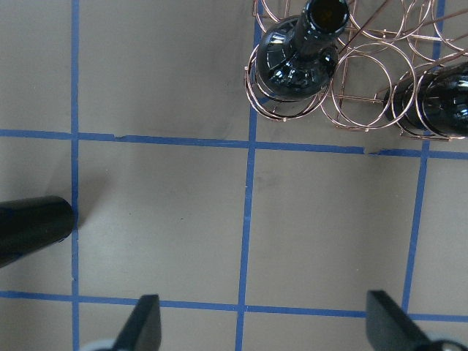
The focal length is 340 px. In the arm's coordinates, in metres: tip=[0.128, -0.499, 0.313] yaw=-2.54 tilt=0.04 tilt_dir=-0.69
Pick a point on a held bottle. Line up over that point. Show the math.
Held bottle: at (28, 227)
Where the gripper would land: (247, 200)
Offset right in the picture ≈ -0.246 m
Offset up in the picture ≈ -0.010 m
Picture right, in the arm's axes = (cos(yaw), sin(yaw)) = (cos(-2.54), sin(-2.54)) = (-0.824, -0.566)
Picture up, in the arm's axes = (-sin(yaw), cos(yaw)) = (0.566, -0.824)
Move = offset right × picture right + offset up × picture up = -0.246 × (-0.824, -0.566) + (-0.010) × (0.566, -0.824) = (0.197, 0.147) m
Goal = tip + move = (0.128, -0.499) + (0.197, 0.147) = (0.325, -0.352) m
Length of the move = √(0.197² + 0.147²) = 0.246 m
Lined up to begin with (within 0.02 m)? 0.246 ≥ 0.02, so no
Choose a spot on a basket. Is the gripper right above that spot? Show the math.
Basket: at (365, 110)
Where the gripper would land: (247, 200)
Offset right in the picture ≈ 0.162 m
Offset up in the picture ≈ 0.119 m
Picture right, in the arm's axes = (cos(yaw), sin(yaw)) = (cos(-2.54), sin(-2.54)) = (-0.824, -0.566)
Picture up, in the arm's axes = (-sin(yaw), cos(yaw)) = (0.566, -0.824)
Move = offset right × picture right + offset up × picture up = 0.162 × (-0.824, -0.566) + 0.119 × (0.566, -0.824) = (-0.066, -0.190) m
Goal = tip + move = (0.128, -0.499) + (-0.066, -0.190) = (0.062, -0.689) m
Length of the move = √((-0.066)² + (-0.190)²) = 0.201 m
Lined up (within 0.02 m)? 0.201 ≥ 0.02, so no
